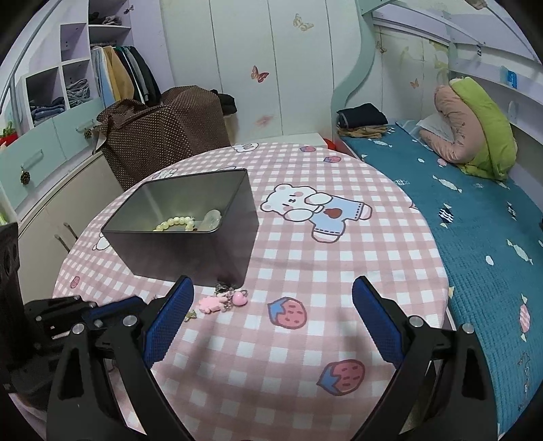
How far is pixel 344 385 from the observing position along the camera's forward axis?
99mm

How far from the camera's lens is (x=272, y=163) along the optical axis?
361 millimetres

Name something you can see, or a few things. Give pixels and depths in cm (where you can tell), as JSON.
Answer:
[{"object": "box", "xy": [190, 244], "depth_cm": 14.5}, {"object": "pink charm", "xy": [212, 304], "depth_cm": 15.9}, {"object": "pale bead bracelet", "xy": [175, 222]}, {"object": "brown dotted bag", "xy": [163, 136], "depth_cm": 71.4}, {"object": "rolled pink-green quilt", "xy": [475, 129]}, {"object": "teal cover", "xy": [475, 237]}]

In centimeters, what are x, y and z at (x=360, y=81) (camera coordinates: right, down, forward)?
(62.6, -98.5, 113.9)

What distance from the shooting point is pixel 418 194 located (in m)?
0.677

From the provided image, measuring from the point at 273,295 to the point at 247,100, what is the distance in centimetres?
146.8

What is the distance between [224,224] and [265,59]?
1.454 m

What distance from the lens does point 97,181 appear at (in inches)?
28.23

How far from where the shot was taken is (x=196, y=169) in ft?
1.308

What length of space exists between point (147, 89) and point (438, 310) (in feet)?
5.223

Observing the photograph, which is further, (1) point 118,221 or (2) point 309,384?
(1) point 118,221

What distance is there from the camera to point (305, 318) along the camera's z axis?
5.72 inches

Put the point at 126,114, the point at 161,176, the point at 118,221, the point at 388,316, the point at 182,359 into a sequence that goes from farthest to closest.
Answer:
the point at 126,114 → the point at 161,176 → the point at 118,221 → the point at 182,359 → the point at 388,316

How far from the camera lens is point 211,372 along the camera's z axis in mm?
118

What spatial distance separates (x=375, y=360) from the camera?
0.107m

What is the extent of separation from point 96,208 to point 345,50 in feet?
5.733

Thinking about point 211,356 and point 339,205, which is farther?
point 339,205

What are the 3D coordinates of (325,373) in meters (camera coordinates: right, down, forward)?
(0.036, 0.102, 0.109)
